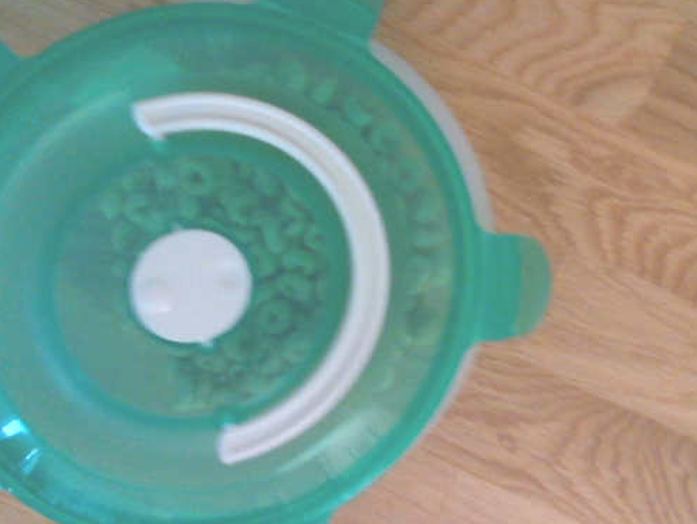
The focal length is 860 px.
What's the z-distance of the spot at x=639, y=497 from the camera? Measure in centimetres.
34.4 cm
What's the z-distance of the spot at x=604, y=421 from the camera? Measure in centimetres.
34.2 cm
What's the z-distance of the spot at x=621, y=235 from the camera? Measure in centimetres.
33.9 cm
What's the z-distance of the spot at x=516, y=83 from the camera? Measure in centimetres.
33.6 cm
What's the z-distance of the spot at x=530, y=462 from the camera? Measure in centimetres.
34.4 cm
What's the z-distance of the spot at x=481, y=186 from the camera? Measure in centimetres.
33.8 cm
